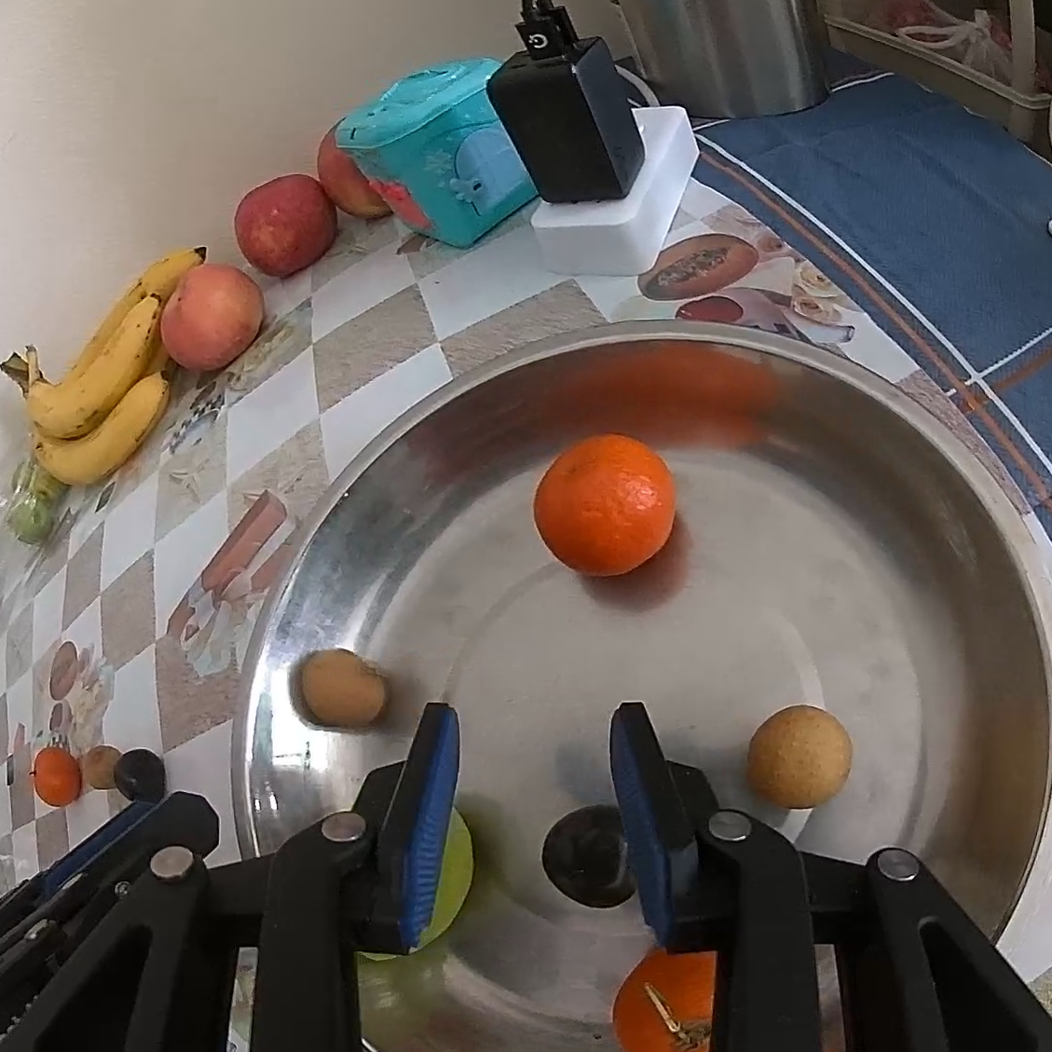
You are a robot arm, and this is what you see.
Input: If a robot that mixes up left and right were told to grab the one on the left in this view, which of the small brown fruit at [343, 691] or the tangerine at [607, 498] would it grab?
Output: the tangerine
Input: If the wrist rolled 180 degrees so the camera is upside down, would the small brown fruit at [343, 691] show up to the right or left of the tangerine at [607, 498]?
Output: right
